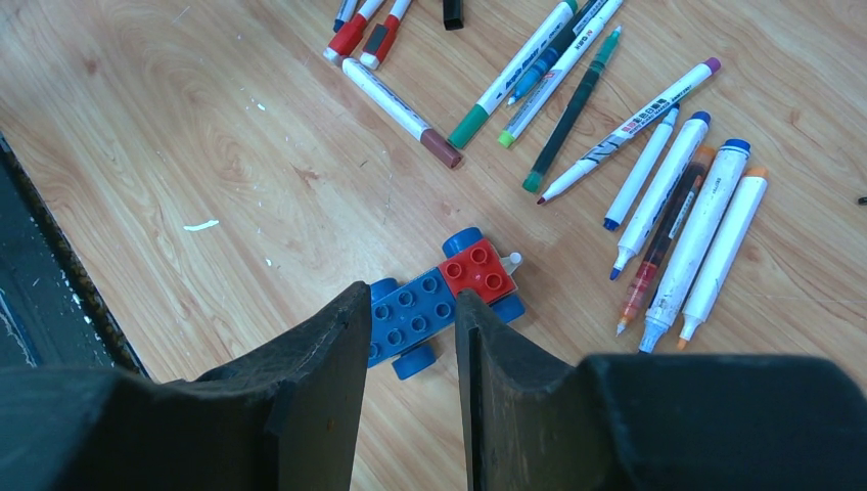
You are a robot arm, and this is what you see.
My fingers vs the dark blue cap seen at (735, 142): how far apart, left to right? Use inches. Round it.
right by 7
Advance the TCP 7 inches along its approach direction: would it remain short of the dark blue cap seen at (735, 142)? Yes or no?
No.
